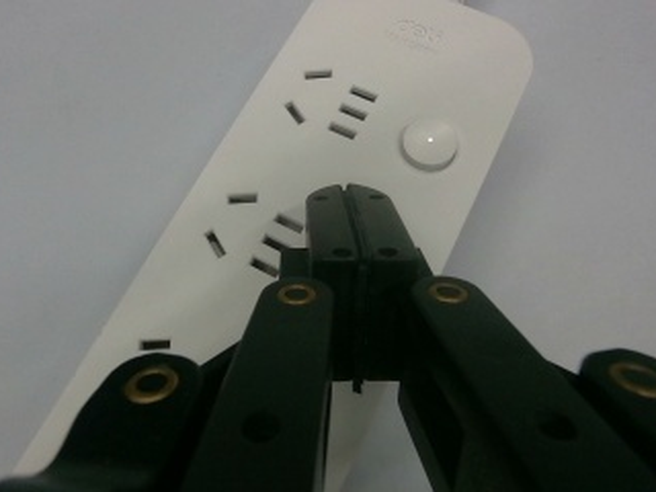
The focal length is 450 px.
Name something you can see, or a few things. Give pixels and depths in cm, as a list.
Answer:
- power strip [247,285]: 11.0 cm

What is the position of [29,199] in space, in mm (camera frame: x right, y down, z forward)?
(-107, -17, 155)

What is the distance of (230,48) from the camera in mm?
171

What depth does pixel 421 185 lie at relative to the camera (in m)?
0.117

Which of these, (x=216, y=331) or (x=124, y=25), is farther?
(x=124, y=25)

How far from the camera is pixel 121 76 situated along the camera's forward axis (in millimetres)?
169

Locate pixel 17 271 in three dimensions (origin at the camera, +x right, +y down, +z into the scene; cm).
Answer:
(-10.6, 0.9, 14.7)

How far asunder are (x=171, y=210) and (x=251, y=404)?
11.1 centimetres

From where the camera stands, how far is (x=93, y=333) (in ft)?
0.456

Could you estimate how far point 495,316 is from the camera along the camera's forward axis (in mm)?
72

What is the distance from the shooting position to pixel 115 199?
15.3cm

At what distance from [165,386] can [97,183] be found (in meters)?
0.120

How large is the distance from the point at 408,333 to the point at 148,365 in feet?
0.145

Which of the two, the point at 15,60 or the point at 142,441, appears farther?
the point at 15,60

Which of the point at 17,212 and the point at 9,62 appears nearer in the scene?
the point at 17,212

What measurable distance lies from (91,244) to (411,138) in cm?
11.0

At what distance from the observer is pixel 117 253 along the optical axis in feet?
0.482

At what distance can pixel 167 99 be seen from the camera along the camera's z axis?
0.541ft
